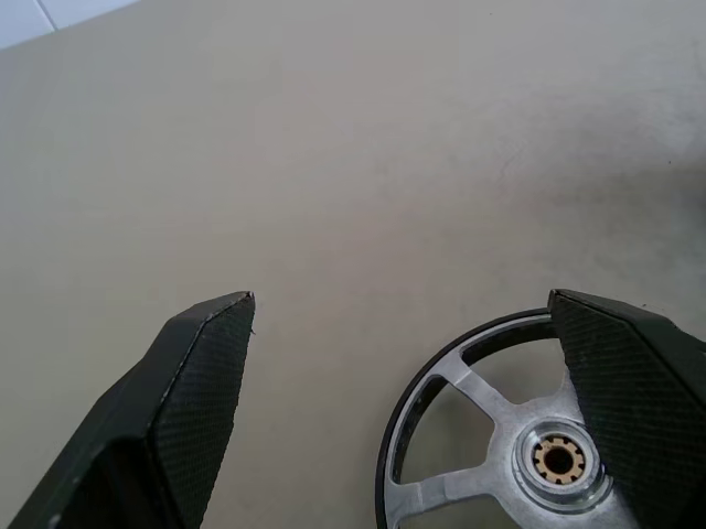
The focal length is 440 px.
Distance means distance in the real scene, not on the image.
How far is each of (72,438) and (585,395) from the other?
0.089 meters

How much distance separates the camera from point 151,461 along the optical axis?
0.187 ft

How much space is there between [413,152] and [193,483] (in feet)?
0.579

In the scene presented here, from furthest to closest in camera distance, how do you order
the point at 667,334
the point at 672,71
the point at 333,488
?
the point at 672,71
the point at 333,488
the point at 667,334

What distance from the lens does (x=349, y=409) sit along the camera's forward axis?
0.409 feet

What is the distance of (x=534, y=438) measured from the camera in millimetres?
97

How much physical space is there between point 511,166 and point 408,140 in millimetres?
53

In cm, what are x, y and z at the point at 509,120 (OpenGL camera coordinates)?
(7.7, 7.2, -21.2)

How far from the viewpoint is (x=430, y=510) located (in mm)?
98

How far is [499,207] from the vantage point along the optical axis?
17.6cm

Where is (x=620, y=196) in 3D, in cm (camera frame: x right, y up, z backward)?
(10.5, 2.8, -16.8)

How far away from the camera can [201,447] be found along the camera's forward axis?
2.74 inches

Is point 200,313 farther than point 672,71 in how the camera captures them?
No

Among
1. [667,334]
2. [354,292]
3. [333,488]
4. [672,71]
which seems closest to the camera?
[667,334]

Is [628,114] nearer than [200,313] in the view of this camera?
No

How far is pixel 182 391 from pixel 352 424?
0.067m

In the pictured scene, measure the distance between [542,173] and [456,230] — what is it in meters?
0.049

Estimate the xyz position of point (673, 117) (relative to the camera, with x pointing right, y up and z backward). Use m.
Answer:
(0.146, 0.069, -0.195)

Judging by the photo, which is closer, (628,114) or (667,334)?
(667,334)

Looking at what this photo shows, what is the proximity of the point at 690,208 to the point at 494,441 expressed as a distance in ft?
0.413

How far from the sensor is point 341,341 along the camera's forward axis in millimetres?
143

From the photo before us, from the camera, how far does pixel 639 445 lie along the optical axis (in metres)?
0.071

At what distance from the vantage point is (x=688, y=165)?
0.172m
